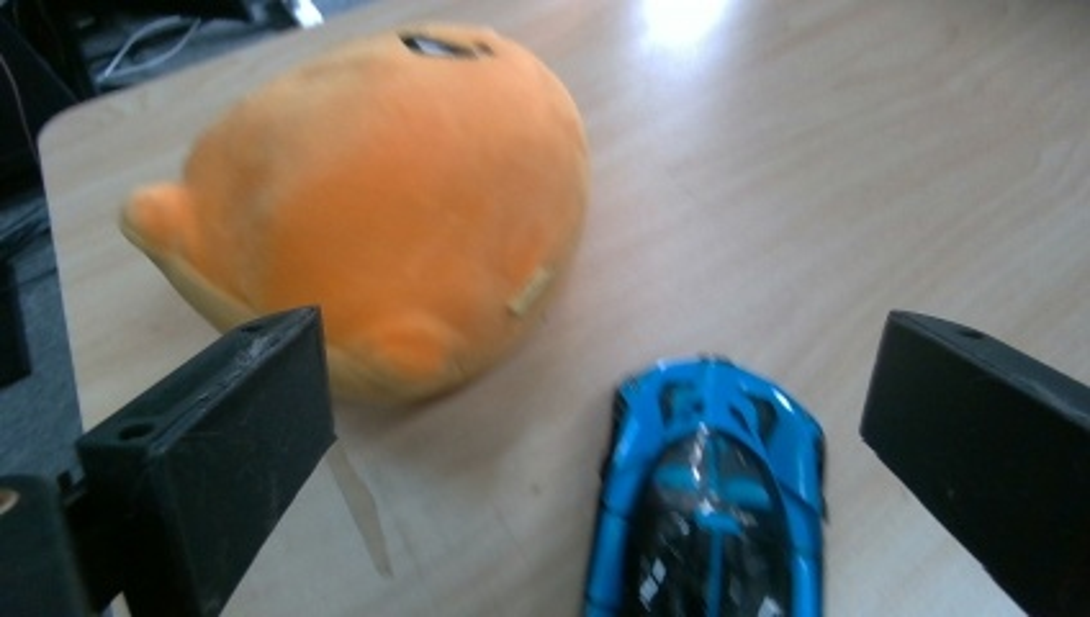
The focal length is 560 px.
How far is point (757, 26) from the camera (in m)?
0.339
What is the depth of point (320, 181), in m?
0.156
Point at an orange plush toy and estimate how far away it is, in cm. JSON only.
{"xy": [376, 199], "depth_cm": 15.8}
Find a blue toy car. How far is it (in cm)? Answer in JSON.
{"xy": [713, 505], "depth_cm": 15.3}
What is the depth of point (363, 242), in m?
0.158
